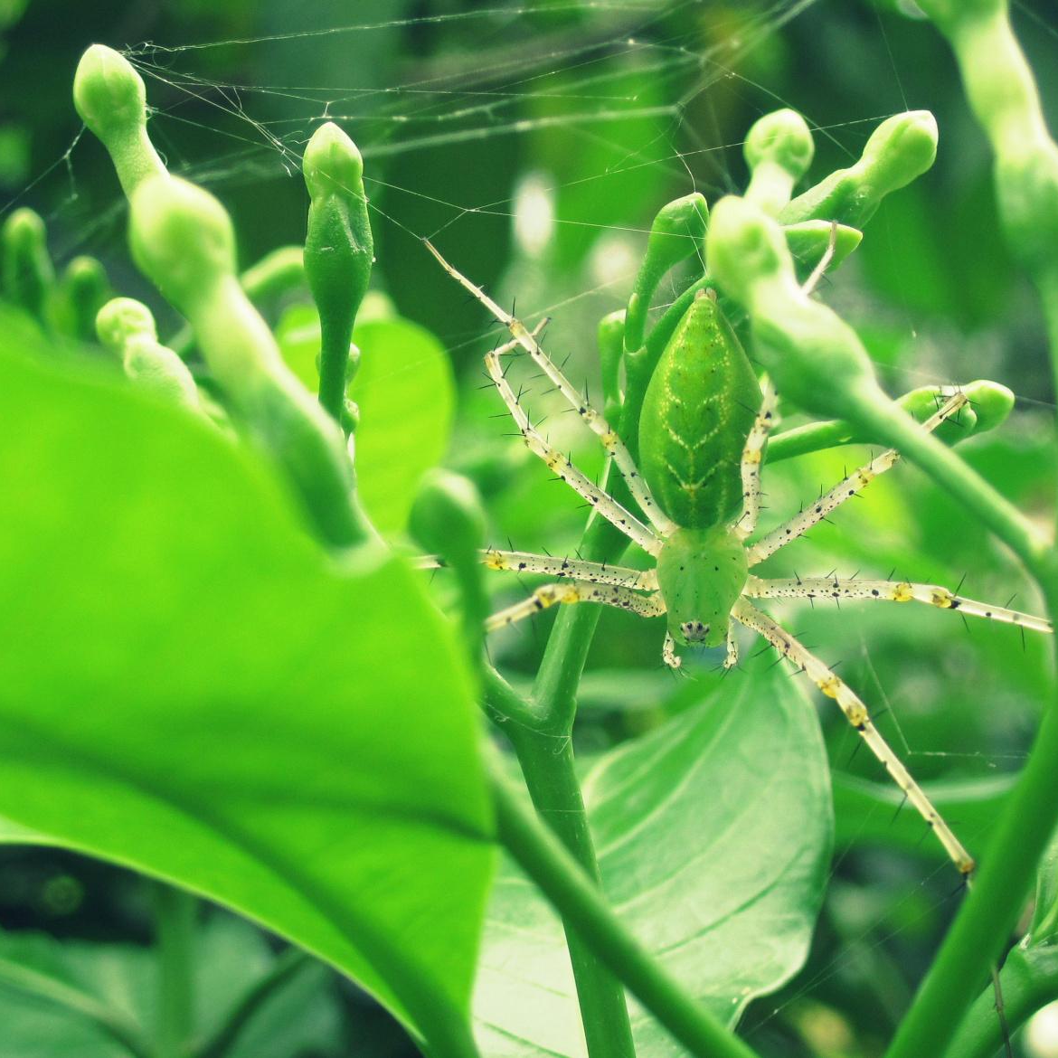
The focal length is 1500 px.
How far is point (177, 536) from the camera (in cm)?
3.7
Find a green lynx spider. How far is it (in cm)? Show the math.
Pixel: (713, 520)
Opposite edges: (426, 243), (973, 864)
Size in the image = sqrt((973 - 426)^2 + (864 - 243)^2) = 828 px
True size: about 3.9 cm
Depth = focal length * true size / size in the image = 1500 * 3.9 / 828 = 7.1 cm
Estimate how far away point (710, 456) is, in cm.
6.8
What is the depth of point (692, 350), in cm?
6.4
